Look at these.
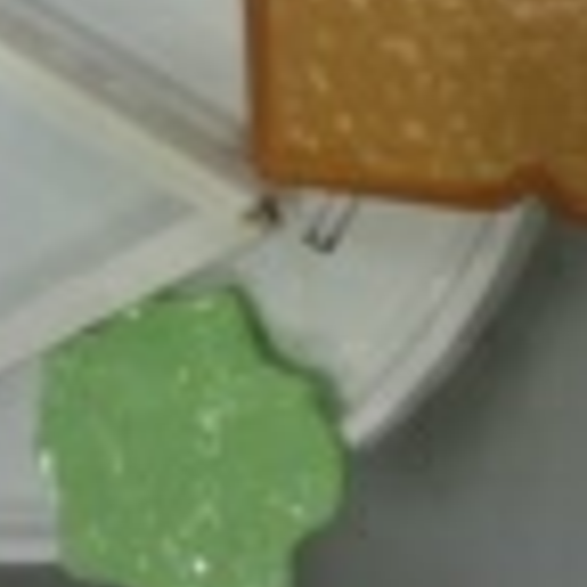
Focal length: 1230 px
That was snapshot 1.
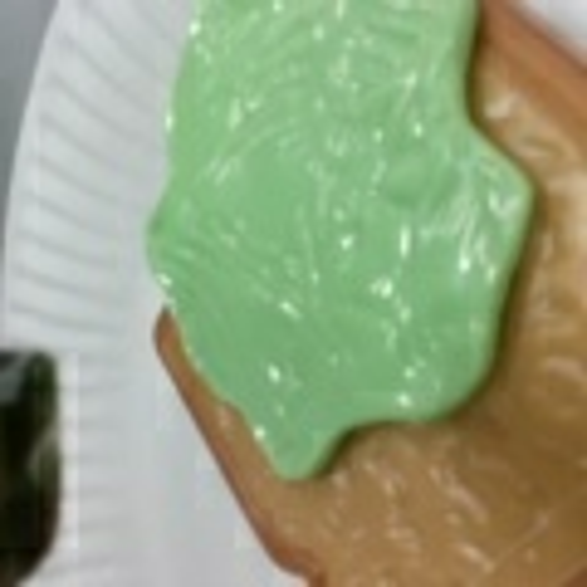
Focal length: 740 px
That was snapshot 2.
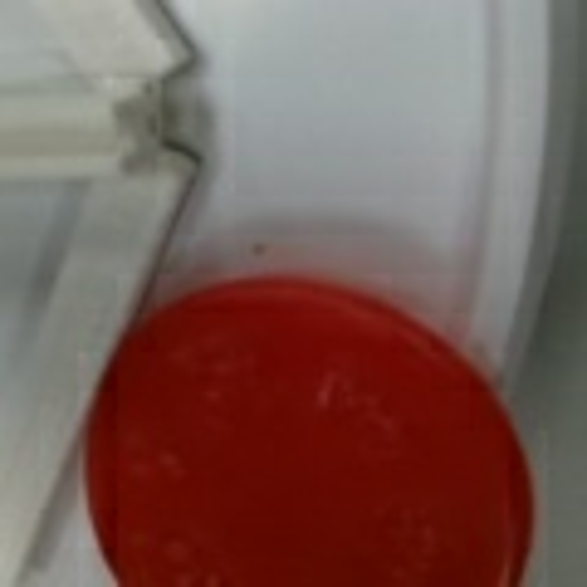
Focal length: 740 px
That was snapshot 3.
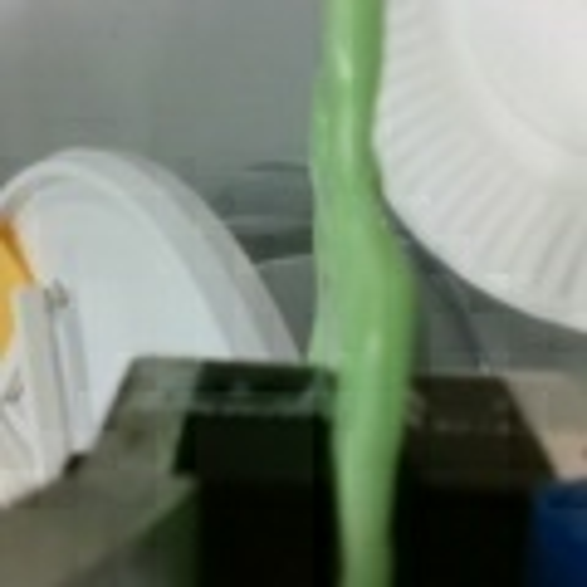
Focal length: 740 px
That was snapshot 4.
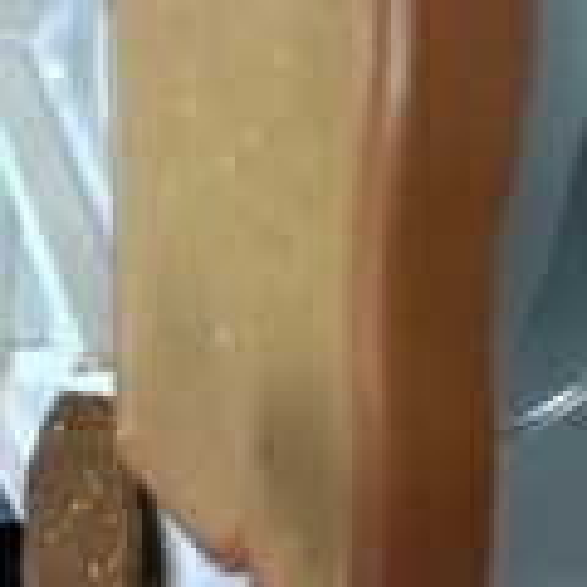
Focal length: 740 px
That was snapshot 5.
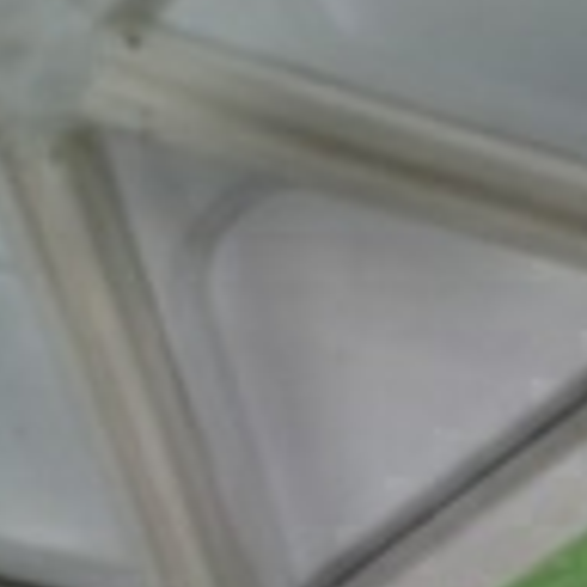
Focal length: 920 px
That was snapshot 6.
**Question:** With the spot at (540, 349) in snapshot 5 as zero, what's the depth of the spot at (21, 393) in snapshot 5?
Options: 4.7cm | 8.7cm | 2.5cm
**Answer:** 4.7cm

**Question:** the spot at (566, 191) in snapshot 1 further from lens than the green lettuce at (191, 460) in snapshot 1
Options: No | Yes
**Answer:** No

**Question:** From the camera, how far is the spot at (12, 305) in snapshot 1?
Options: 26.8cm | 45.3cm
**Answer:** 26.8cm

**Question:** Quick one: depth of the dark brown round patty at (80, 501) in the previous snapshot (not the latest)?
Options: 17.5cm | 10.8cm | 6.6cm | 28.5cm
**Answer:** 17.5cm

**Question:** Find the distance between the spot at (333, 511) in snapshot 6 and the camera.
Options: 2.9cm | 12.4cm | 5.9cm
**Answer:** 12.4cm

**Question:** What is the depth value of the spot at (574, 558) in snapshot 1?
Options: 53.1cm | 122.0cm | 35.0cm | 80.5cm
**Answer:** 35.0cm

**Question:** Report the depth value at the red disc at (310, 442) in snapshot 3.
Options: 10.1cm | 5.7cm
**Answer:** 10.1cm

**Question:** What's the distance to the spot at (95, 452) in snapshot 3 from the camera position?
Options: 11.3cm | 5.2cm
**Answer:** 11.3cm

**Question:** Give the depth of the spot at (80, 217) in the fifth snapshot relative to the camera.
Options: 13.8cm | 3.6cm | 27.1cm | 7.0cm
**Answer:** 13.8cm

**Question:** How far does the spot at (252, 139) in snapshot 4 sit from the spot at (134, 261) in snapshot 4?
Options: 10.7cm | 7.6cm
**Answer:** 10.7cm

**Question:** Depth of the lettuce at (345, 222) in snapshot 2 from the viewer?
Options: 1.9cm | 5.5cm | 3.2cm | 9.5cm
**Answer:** 9.5cm

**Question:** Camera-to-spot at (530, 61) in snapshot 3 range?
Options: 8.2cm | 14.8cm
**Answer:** 8.2cm

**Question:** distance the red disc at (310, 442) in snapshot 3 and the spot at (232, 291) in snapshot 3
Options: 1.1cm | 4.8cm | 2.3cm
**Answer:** 2.3cm

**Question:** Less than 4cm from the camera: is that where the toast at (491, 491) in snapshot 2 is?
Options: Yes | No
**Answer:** No

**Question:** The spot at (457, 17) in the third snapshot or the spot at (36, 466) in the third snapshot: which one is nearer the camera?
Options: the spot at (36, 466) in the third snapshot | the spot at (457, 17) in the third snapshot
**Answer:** the spot at (457, 17) in the third snapshot

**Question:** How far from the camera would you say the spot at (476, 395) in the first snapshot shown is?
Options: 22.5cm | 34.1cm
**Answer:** 34.1cm

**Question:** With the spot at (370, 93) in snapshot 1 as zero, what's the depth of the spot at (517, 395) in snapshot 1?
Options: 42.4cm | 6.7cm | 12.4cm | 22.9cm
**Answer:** 12.4cm

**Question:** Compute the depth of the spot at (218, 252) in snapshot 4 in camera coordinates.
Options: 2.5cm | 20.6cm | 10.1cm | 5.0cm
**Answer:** 20.6cm

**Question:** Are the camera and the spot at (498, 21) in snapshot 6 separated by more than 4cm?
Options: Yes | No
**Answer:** Yes

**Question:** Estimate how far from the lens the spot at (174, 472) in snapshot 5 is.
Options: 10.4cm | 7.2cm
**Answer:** 10.4cm

